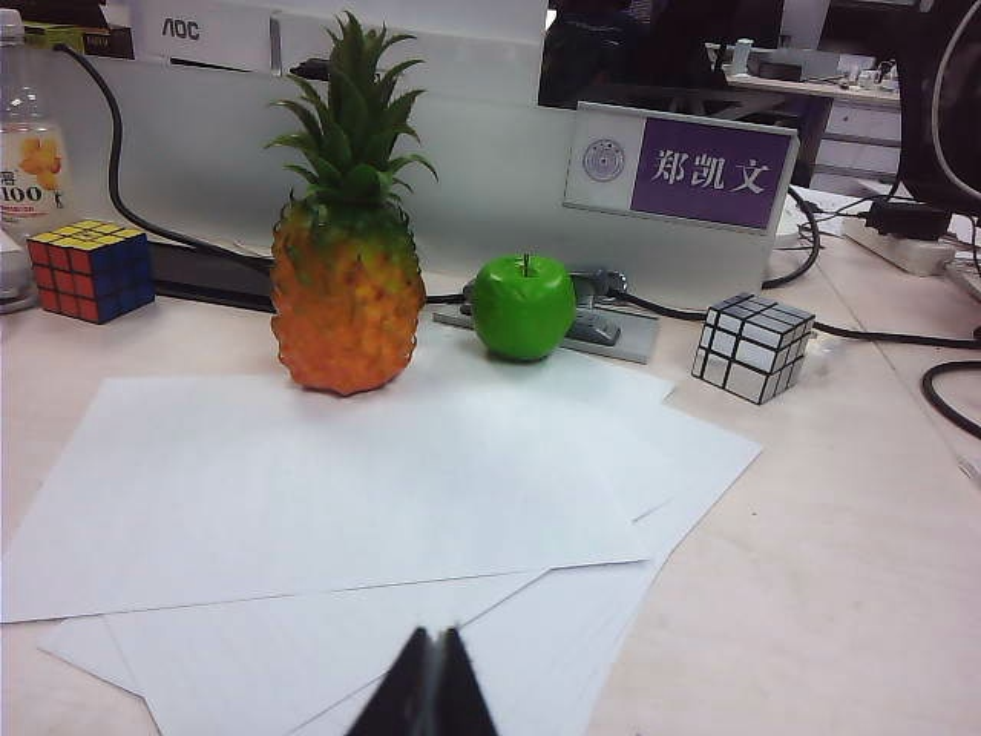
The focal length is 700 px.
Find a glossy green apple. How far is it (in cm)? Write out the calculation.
Location: (521, 307)
Edges: (523, 255), (523, 361)
Size in the image = 361 − 255 = 106 px
True size ≈ 7.8 cm
Distance = focal length × true size ÷ size in the image = 700 × 7.8 ÷ 106 = 51.5 cm
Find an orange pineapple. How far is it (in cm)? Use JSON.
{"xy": [348, 307], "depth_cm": 42.7}
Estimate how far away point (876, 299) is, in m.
0.730
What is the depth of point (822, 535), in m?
0.378
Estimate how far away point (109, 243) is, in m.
0.521
